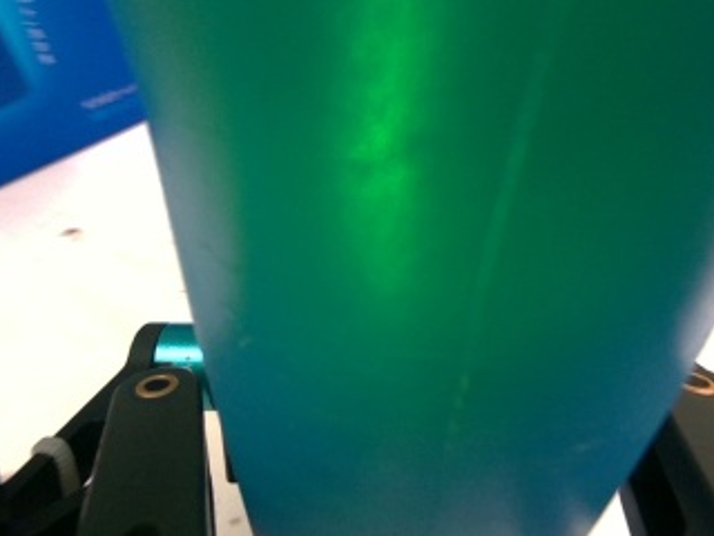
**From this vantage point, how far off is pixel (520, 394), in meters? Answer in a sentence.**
In this image, the depth of pixel (520, 394) is roughly 0.054 m.

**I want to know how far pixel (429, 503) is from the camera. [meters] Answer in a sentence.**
Pixel (429, 503) sits 0.066 m from the camera.

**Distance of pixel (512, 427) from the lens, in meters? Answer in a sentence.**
In camera coordinates, pixel (512, 427) has a depth of 0.057 m.

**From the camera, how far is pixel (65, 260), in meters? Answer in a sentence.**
The depth of pixel (65, 260) is 0.251 m.

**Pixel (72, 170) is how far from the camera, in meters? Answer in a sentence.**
Pixel (72, 170) appears at a camera distance of 0.316 m.

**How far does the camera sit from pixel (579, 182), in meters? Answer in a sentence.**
From where the picture was taken, pixel (579, 182) is about 0.041 m away.

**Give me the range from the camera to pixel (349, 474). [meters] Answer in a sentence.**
The estimated depth of pixel (349, 474) from the camera is 0.064 m.

